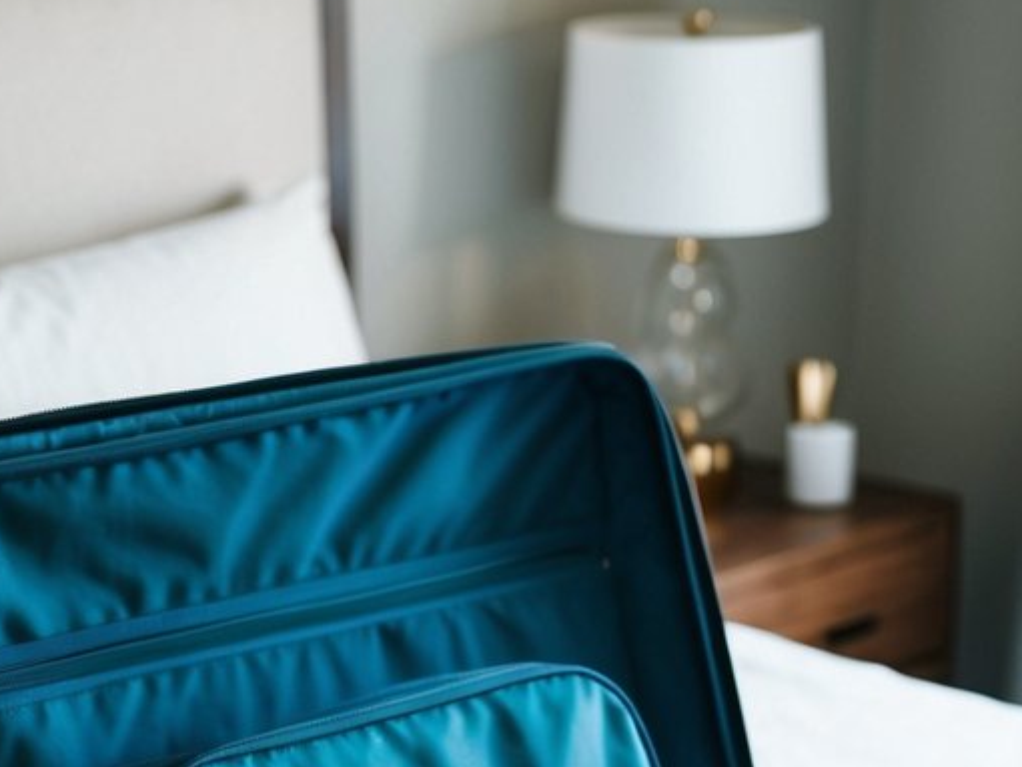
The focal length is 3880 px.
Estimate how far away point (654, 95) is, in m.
3.966
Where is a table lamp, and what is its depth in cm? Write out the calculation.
Pixel: (694, 181)
Edge pixels: (690, 15), (704, 497)
Apparent span = sqrt((704 - 690)**2 + (497 - 15)**2) = 482 px
Physical span ~ 50.2 cm
Depth = focal length * physical span / apparent span = 3880 * 50.2 / 482 = 404.1 cm
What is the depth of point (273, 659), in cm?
229.0
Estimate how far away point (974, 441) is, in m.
4.818
